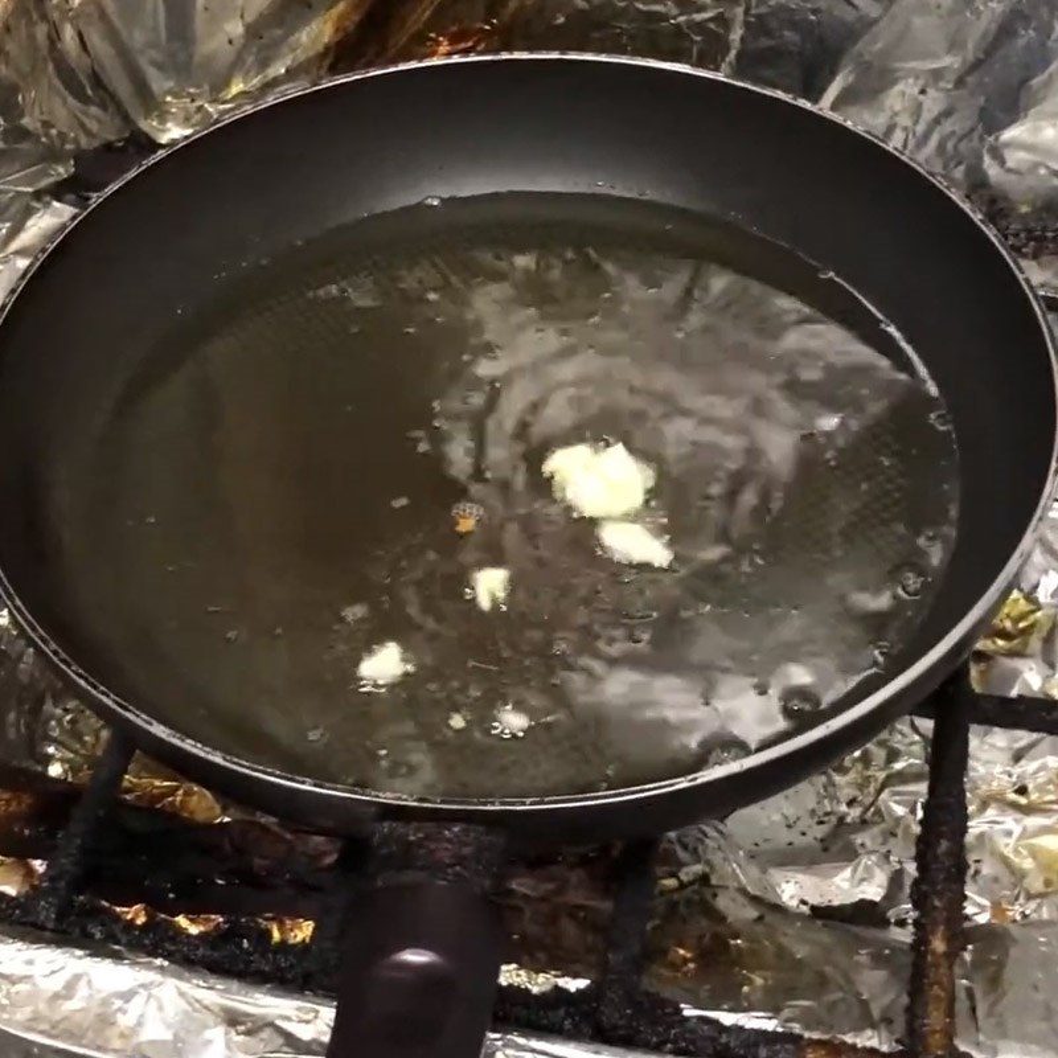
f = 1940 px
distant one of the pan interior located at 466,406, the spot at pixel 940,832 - The pan interior located at 466,406.
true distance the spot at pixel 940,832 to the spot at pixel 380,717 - 12cm.
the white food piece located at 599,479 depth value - 46cm.
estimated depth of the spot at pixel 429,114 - 53cm.
